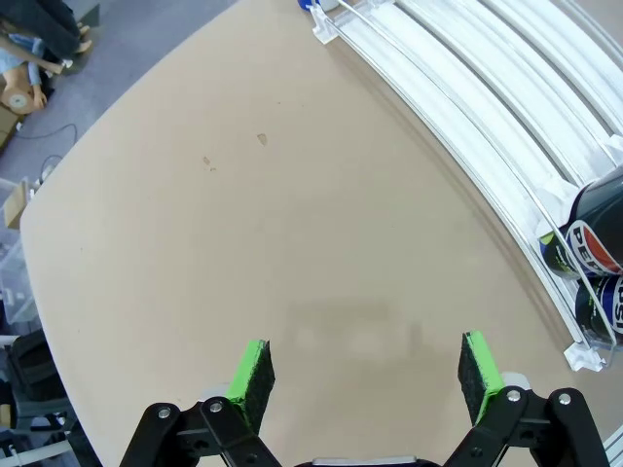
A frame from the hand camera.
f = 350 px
### Along the viewing direction, how far away is the spot at pixel (171, 116) (centimeters)?
Roughly 33.7 cm from the viewpoint.

### How far are the spot at pixel (104, 390) and the spot at pixel (596, 277) from each other (centimeters)?
They're about 45.0 cm apart.

### Is the separation between the spot at pixel (332, 157) and the camera under 12 cm? Yes or no?
No.

### Give me the depth of the spot at pixel (277, 36). Measure in centimeters.
32.0 cm from the camera.

### Estimate how far from the lens the spot at pixel (593, 199) is. Measure in centimeters.
Roughly 14.4 cm.

### Check whether the distance from the camera to the spot at pixel (596, 277) exceeds 9 cm. Yes or no?
Yes.

### Is the spot at pixel (104, 390) more distant from the camera than 19 cm? Yes or no?
Yes.

